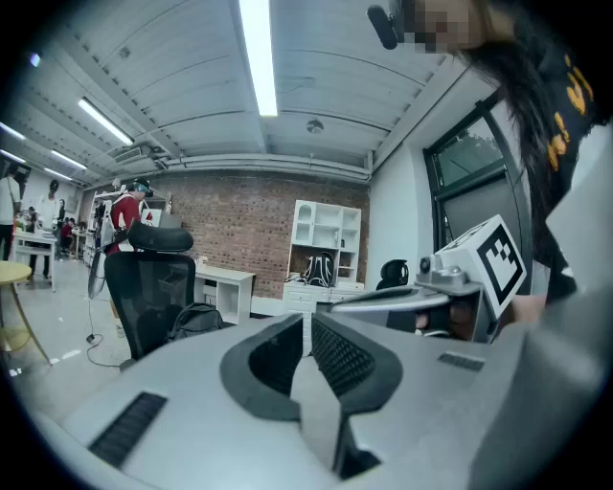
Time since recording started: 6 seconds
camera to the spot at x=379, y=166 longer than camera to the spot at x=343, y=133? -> yes
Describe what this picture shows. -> A fisheye view from a gripper shows a bright indoor workspace with office chairs, white furniture, a brick wall, and a person with long dark hair leaning in at the right.
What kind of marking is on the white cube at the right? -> It has a black and white square marker pattern, like a fiducial tag.
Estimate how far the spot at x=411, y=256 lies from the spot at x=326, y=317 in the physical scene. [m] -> 1.64 meters or so.
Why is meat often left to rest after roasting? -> Resting lets the juices settle back through the meat, so less is lost when it is carved.
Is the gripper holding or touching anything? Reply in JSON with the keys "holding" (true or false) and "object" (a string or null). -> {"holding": false, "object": null}
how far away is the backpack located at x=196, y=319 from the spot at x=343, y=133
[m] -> I'd say 2.53 meters.
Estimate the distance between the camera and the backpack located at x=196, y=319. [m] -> 0.60 meters.
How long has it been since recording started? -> It has been 6 seconds since recording started.
